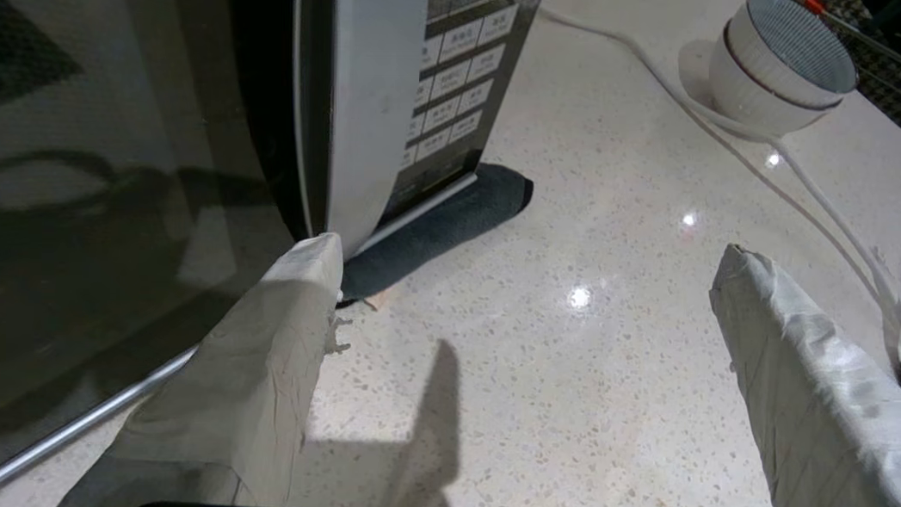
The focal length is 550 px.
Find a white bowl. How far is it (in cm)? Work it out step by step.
Location: (789, 52)
Opposite edges: (737, 10), (845, 93)
Size in the image = sqrt((845 - 737)**2 + (93 - 10)**2) = 136 px
Physical size ~ 10.6 cm
Depth = focal length * physical size / size in the image = 550 * 10.6 / 136 = 42.9 cm
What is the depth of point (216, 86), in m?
0.160
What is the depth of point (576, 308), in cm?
35.1
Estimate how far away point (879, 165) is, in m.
0.510
